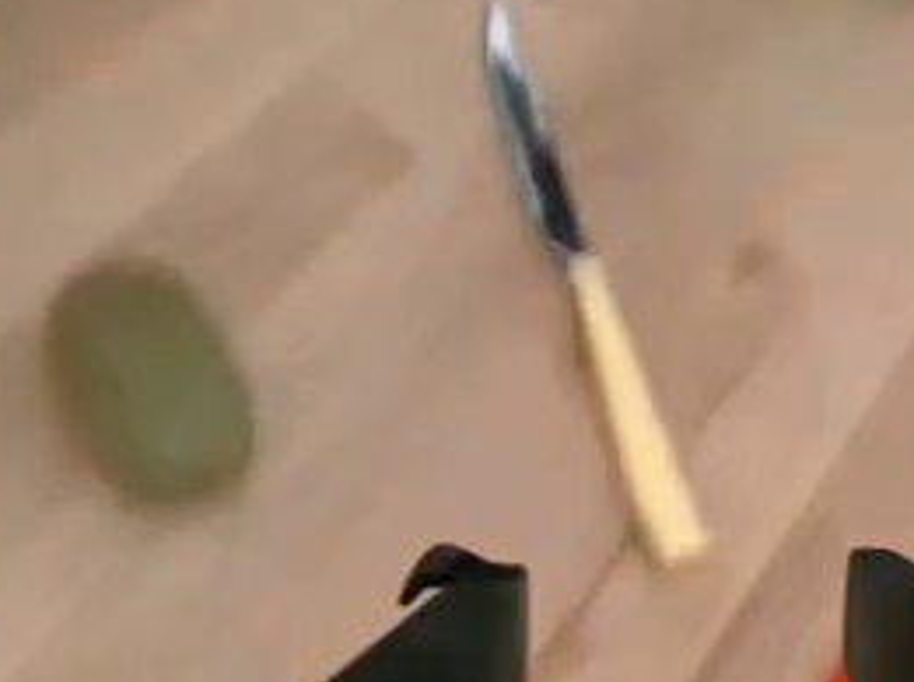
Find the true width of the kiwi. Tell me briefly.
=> About 0.047 meters, judging by the image.
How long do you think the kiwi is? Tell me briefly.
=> 0.069 meters, roughly.
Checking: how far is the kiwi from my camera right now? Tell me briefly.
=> Depth: 0.300 meters.
